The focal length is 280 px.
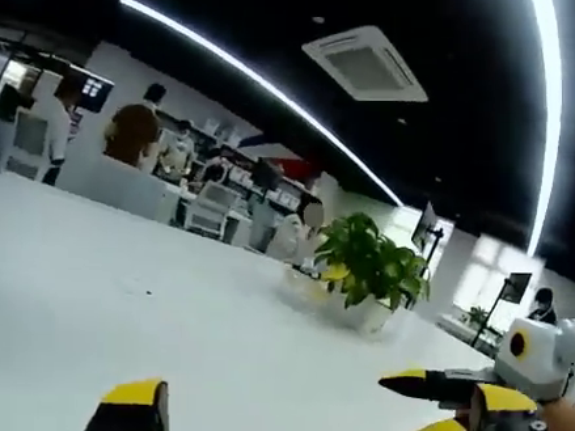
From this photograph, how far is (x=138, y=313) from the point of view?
0.351 m

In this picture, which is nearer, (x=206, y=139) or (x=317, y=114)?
(x=317, y=114)

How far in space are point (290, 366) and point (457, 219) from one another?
17.231ft

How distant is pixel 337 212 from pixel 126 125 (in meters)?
4.742

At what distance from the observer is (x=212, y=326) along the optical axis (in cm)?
42.8

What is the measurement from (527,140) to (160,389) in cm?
318.4

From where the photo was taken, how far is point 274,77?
3.639 m

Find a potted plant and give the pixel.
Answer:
[367,274]

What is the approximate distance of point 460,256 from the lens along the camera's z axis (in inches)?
170.85

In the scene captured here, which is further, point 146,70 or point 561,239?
point 146,70

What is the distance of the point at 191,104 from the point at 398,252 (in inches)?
200.72

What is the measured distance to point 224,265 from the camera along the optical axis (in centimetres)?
85.5

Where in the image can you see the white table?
(66,274)

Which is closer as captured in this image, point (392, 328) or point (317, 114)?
point (392, 328)

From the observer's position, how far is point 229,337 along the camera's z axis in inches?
16.57

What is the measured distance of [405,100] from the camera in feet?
7.798

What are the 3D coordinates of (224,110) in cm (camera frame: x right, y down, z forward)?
(-129.6, -212.4, 521.8)

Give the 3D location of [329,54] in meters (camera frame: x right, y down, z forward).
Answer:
(0.341, -1.574, 2.332)

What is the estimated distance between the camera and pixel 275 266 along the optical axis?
1.206 metres
